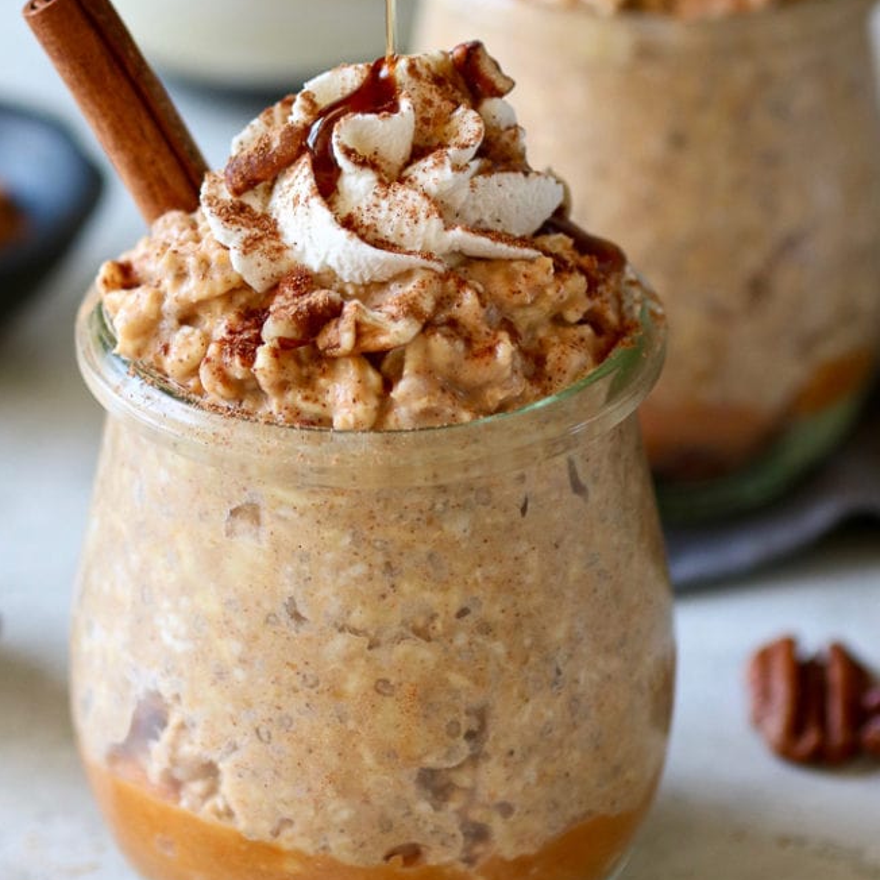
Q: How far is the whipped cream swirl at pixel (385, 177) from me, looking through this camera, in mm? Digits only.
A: 446
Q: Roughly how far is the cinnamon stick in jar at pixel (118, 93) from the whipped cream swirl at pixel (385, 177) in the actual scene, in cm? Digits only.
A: 4.4
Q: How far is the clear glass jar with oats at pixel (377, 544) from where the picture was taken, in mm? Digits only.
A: 433
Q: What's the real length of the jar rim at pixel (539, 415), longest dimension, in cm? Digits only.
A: 7.5
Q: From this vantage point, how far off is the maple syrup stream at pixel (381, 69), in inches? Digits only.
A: 17.9
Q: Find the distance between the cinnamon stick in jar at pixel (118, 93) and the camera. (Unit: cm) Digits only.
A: 46.5
